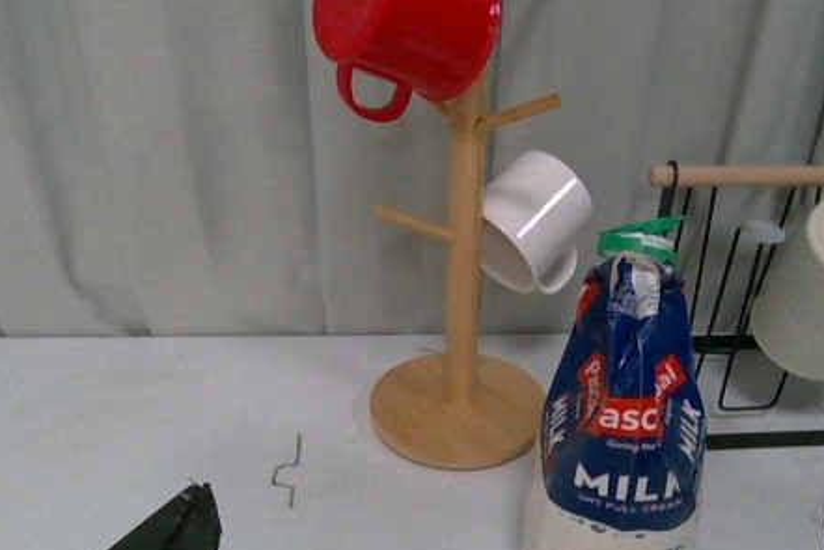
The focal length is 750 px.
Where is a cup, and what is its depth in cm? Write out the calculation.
Pixel: (535, 204)
Opposite edges: (513, 290), (550, 155)
Size in pixels = √((550 − 513)² + (290 − 155)²) = 140 px
True size ≈ 9.2 cm
Distance from the camera = focal length × true size / size in pixels = 750 × 9.2 / 140 = 49.3 cm
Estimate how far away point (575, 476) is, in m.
0.291
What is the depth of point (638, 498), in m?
0.284
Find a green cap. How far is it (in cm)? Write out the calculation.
Pixel: (642, 235)
Opposite edges: (599, 239), (672, 239)
Size in pixels = 672 − 599 = 73 px
True size ≈ 2.8 cm
Distance from the camera = focal length × true size / size in pixels = 750 × 2.8 / 73 = 28.8 cm
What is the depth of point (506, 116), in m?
0.402
